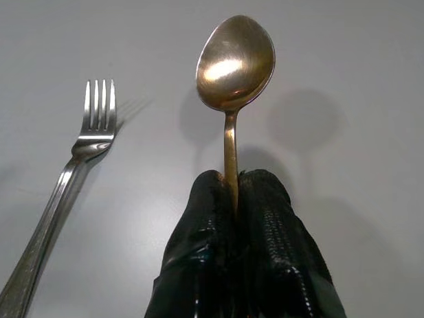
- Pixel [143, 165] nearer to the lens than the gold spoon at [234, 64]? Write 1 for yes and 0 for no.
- 0
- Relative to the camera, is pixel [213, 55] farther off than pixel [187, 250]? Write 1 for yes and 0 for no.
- 1
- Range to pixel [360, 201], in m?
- 0.16 m
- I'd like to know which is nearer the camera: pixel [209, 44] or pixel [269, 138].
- Pixel [209, 44]
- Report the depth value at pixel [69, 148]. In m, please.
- 0.18 m
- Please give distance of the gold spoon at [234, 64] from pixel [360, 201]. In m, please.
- 0.11 m
